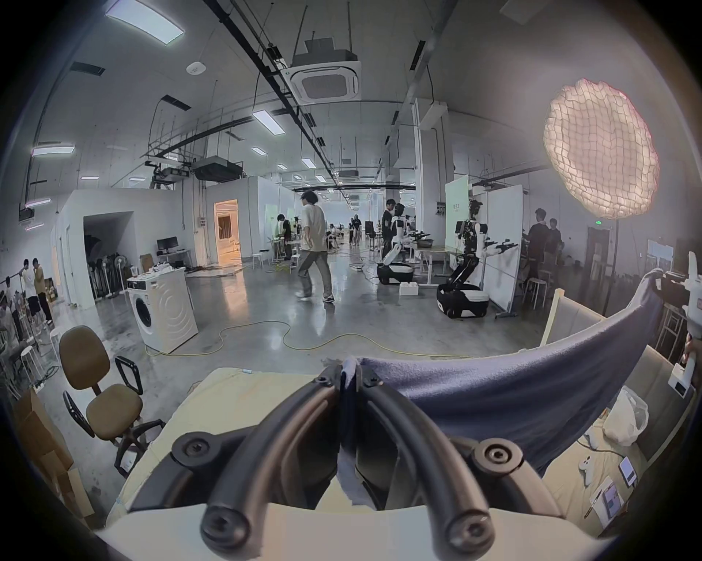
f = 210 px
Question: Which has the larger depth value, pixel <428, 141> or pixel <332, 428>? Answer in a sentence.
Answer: Between pixel <428, 141> and pixel <332, 428>, the one lying at greater depth is pixel <428, 141>.

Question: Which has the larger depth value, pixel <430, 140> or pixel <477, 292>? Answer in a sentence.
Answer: Between pixel <430, 140> and pixel <477, 292>, the one lying at greater depth is pixel <430, 140>.

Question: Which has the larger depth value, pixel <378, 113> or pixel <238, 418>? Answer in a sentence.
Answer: Between pixel <378, 113> and pixel <238, 418>, the one lying at greater depth is pixel <378, 113>.

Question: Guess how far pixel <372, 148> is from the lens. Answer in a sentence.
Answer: The distance between the lens and pixel <372, 148> is 620cm.

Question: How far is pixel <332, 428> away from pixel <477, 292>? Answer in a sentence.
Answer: The 3D distance between pixel <332, 428> and pixel <477, 292> comes to 287cm.

